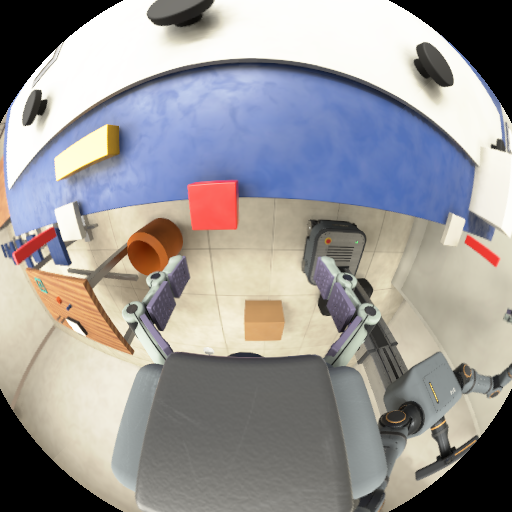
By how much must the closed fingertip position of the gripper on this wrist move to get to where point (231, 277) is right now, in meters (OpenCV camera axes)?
(-0.211, 0.179, 1.364)

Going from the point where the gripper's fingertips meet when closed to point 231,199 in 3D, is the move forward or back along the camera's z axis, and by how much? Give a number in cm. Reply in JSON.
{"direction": "forward", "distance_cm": 5.7}

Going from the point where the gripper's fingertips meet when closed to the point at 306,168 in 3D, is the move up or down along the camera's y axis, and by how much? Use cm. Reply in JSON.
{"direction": "up", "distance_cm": 12.6}

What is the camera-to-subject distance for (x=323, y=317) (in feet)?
5.93

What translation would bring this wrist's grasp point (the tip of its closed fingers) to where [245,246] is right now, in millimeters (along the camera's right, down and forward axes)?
(-78, -83, 1216)

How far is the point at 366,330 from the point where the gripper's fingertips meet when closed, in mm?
96

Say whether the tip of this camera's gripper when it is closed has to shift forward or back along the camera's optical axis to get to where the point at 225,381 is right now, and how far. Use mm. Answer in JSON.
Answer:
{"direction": "back", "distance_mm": 117}

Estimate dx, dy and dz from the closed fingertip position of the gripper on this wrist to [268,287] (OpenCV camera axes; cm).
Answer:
(11.7, 27.8, 142.3)

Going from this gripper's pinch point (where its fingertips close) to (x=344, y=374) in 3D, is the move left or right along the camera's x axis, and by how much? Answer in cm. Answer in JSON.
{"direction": "right", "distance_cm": 3.1}

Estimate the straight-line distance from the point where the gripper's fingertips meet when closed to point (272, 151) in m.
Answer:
0.16

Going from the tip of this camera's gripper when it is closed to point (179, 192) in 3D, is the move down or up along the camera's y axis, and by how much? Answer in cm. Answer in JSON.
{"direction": "up", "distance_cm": 9.9}

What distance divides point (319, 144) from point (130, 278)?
57.69 inches

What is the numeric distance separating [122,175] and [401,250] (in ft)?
6.92

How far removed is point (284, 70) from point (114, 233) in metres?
1.79

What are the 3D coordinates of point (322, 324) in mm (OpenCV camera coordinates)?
(799, 823, 1874)

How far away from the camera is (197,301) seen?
1.66 meters

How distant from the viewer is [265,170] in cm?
20.8

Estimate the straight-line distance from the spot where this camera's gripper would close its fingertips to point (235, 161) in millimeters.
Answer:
147

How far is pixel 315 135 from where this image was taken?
18.2 cm

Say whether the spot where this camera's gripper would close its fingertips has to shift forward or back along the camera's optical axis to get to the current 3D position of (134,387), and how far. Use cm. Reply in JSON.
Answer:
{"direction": "back", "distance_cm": 10.7}
